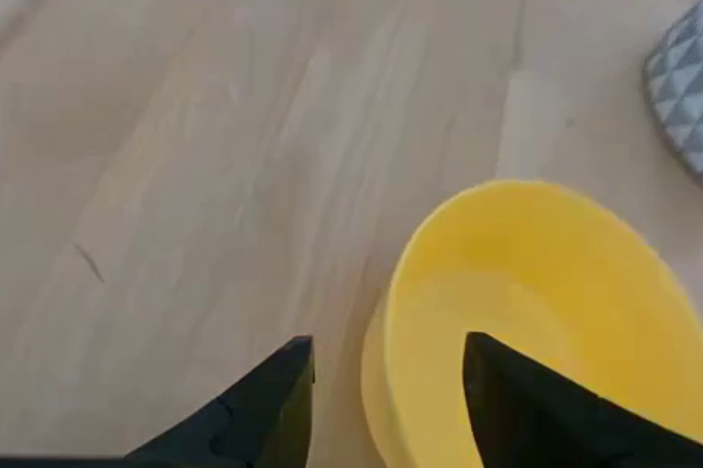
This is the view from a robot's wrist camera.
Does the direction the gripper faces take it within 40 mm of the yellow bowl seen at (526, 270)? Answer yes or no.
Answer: No.
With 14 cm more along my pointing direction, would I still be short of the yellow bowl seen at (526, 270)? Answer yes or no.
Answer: No.
